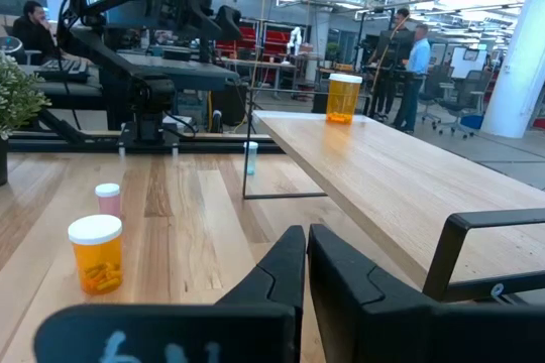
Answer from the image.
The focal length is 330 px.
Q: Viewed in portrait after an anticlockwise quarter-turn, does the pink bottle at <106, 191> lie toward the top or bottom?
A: Bottom
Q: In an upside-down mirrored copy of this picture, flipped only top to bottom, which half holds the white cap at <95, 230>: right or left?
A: Left
